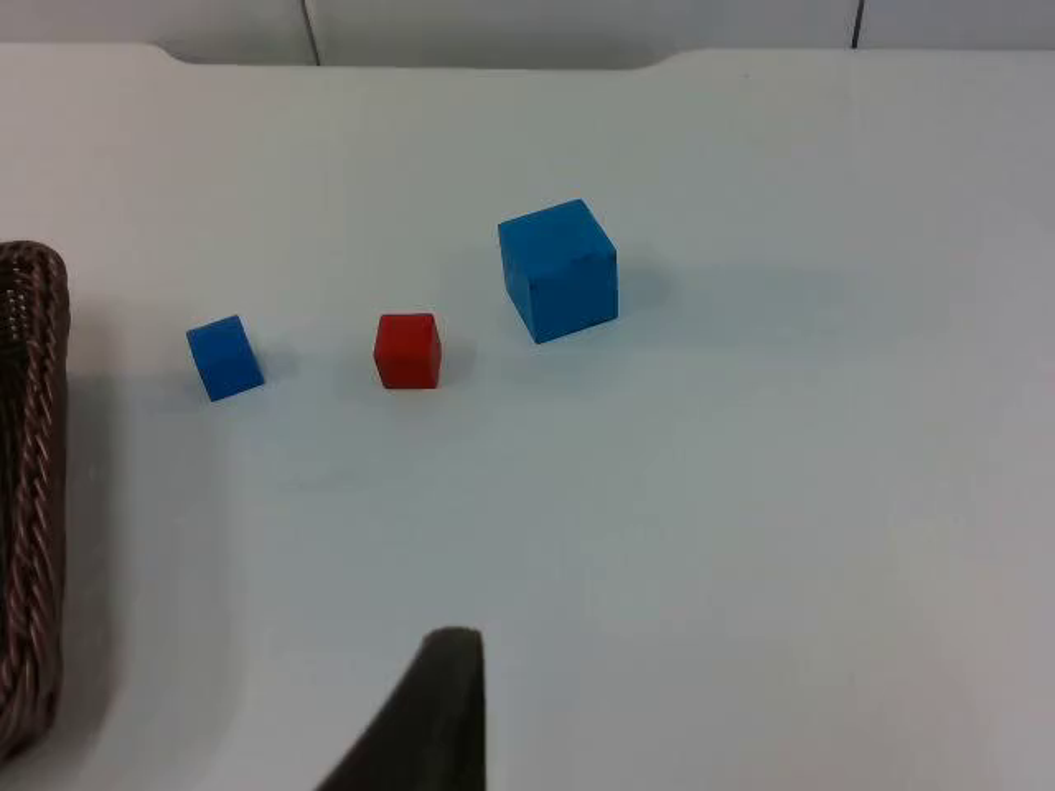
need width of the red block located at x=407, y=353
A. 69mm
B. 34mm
B.
